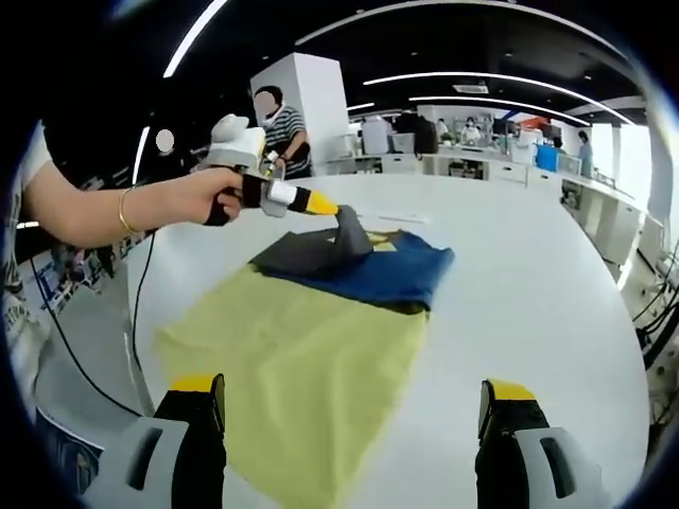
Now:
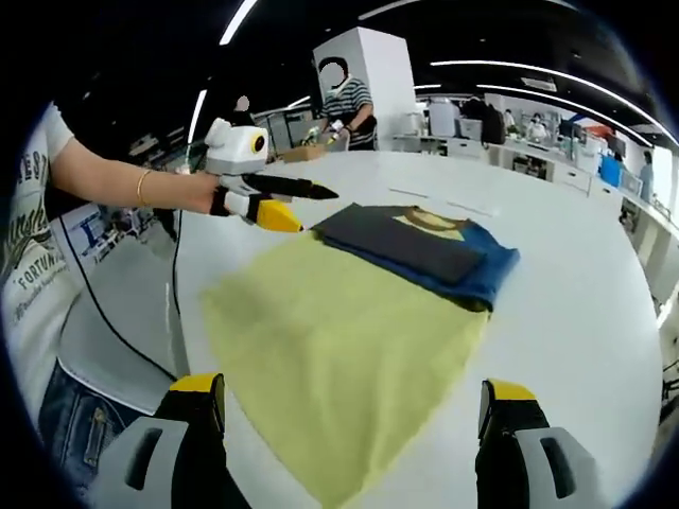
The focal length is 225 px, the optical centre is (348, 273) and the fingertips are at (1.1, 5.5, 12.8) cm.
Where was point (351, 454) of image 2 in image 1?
[317, 467]
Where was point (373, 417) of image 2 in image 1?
[331, 428]
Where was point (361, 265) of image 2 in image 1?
[299, 289]
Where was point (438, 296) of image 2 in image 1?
[375, 306]
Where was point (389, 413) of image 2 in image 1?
[344, 422]
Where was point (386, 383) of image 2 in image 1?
[336, 395]
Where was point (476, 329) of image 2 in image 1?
[416, 331]
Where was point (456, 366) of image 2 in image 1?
[400, 370]
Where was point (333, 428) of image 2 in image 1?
[294, 445]
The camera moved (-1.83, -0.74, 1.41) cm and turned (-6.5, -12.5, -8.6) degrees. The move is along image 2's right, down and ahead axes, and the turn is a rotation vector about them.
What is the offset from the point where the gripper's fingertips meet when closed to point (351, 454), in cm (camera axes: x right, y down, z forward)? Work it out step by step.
In image 1: (317, 467)
Lens distortion: too large to triangulate
Depth by eye ≈ 13.2 cm
Right of the camera ≈ 0.2 cm
Down from the camera ≈ 14.0 cm
From the fingertips = (right, down, depth) - fingertips = (0.2, 14.0, 13.2) - (1.1, 5.5, 12.8) = (-0.9, 8.5, 0.4) cm
If I closed now, would that point be between the fingertips? no
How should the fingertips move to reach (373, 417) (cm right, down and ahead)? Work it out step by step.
In image 1: (331, 428)
Lens distortion: too large to triangulate
Depth by eye ≈ 15.4 cm
Right of the camera ≈ 2.0 cm
Down from the camera ≈ 11.6 cm
From the fingertips = (right, down, depth) - fingertips = (2.0, 11.6, 15.4) - (1.1, 5.5, 12.8) = (0.9, 6.1, 2.6) cm
If I closed now, would that point be between the fingertips? no
